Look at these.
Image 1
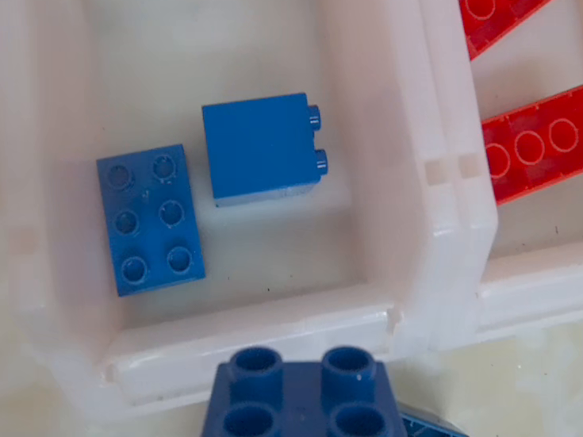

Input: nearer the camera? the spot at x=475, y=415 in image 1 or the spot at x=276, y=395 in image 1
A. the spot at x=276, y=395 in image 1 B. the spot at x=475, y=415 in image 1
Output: A.
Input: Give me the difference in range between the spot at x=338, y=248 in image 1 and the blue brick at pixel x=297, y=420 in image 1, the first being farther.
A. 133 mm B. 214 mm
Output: A.
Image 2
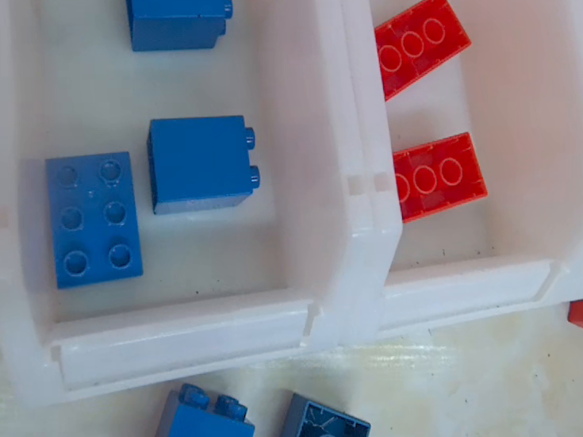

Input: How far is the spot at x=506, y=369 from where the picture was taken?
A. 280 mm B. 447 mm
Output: A.
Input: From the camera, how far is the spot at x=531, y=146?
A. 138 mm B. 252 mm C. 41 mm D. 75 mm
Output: B.
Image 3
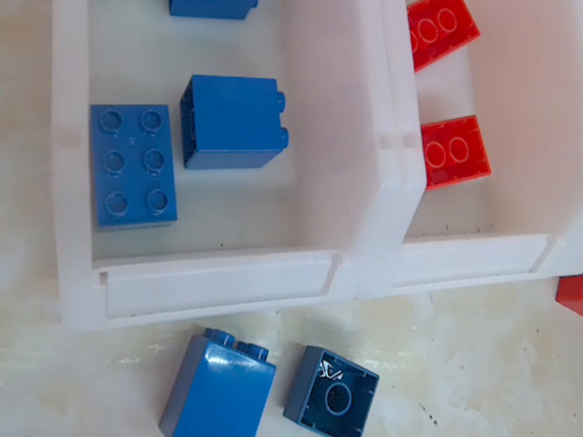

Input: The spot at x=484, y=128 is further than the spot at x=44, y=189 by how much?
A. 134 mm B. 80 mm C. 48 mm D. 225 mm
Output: B.
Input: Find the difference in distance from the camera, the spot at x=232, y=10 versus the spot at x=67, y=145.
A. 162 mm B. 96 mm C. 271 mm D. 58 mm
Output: B.
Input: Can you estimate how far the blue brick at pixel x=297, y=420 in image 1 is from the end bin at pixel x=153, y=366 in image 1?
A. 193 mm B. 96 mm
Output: B.
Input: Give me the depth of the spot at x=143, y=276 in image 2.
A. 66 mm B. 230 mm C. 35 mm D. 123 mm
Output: B.
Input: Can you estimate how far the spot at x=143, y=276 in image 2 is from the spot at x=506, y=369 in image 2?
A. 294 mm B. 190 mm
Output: B.
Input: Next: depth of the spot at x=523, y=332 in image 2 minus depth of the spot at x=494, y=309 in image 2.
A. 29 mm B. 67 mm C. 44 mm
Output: C.
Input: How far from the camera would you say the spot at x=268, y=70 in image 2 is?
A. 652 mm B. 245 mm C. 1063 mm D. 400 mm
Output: B.
